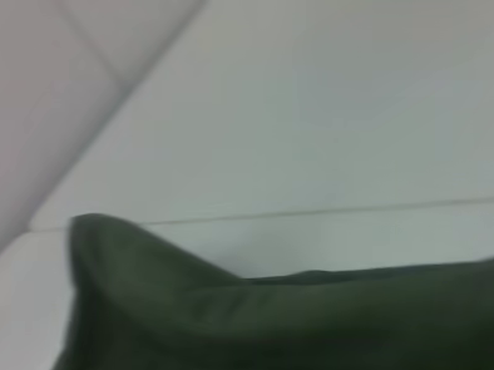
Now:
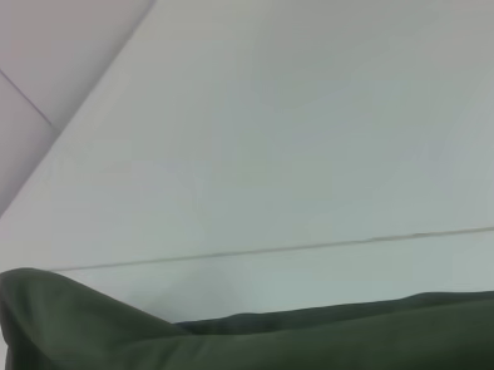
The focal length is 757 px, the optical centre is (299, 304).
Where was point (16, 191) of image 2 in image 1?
[83, 150]
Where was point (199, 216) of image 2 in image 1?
[268, 175]
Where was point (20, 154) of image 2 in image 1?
[89, 113]
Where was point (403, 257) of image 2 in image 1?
[482, 218]
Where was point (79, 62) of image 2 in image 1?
[151, 24]
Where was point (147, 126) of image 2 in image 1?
[217, 87]
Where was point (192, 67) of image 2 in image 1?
[265, 30]
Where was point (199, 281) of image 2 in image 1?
[265, 239]
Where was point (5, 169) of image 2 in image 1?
[74, 127]
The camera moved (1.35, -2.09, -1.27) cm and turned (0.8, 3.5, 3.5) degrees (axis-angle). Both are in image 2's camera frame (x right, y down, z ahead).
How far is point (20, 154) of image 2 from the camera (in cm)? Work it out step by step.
In image 1: (89, 113)
Lens distortion: small
Corrected for the turn = (89, 113) rotated by (-0.8, -3.5, -3.5) degrees = (28, 135)
Shift in y = 135 - 154 = -19 px
Pixels from centre = 135 - 304 = -169 px
Depth = (focal length · move down - pixels from centre · move ahead) / shift = (757 · (-2.09) - (-169) · (-1.27)) / (-19) = (-1582.13 - 214.63) / (-19) = -1796.76 / (-19) = 94.6 cm
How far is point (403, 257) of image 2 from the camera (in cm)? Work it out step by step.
In image 1: (482, 218)
Lens distortion: small
Corrected for the turn = (482, 218) rotated by (-0.8, -3.5, -3.5) degrees = (428, 220)
Shift in y = 220 - 257 = -37 px
Pixels from centre = 220 - 304 = -84 px
Depth = (focal length · move down - pixels from centre · move ahead) / shift = (757 · (-2.09) - (-84) · (-1.27)) / (-37) = (-1582.13 - 106.68) / (-37) = -1688.81 / (-37) = 45.6 cm
